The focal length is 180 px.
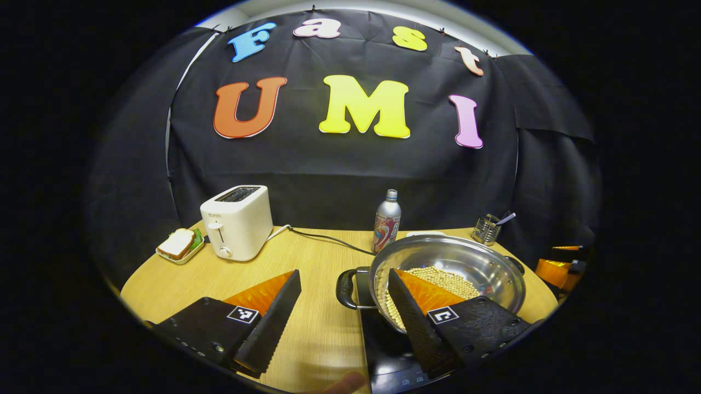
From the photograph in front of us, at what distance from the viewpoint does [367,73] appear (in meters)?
0.522

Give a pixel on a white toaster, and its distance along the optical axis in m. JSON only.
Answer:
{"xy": [236, 221], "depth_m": 0.316}

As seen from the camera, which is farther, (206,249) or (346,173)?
(346,173)

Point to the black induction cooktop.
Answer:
(383, 339)

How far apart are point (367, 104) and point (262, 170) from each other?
490 millimetres

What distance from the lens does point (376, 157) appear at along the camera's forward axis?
24.78 inches

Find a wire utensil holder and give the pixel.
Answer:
(487,229)

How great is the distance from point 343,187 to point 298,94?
17.79 inches

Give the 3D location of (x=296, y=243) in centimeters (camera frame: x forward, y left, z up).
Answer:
(46.6, 14.8, -14.0)

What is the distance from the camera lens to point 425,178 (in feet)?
2.126

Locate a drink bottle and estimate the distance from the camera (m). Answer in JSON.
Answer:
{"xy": [386, 221], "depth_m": 0.406}

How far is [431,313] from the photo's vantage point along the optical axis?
0.211 ft

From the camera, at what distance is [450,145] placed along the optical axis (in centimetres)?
61.1

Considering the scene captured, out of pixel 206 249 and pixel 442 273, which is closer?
pixel 442 273

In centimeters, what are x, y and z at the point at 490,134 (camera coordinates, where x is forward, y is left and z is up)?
(57.9, -68.3, 36.1)

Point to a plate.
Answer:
(191,254)

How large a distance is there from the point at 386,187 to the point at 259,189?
1.475 ft

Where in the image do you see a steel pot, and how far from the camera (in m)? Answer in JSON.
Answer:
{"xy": [465, 262], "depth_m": 0.279}

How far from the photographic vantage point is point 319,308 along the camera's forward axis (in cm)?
25.4

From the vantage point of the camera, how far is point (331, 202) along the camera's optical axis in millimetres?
669

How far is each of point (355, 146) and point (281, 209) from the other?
15.71 inches

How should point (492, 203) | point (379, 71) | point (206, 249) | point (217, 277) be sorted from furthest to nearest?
point (492, 203) → point (379, 71) → point (206, 249) → point (217, 277)

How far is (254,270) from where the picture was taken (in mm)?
329
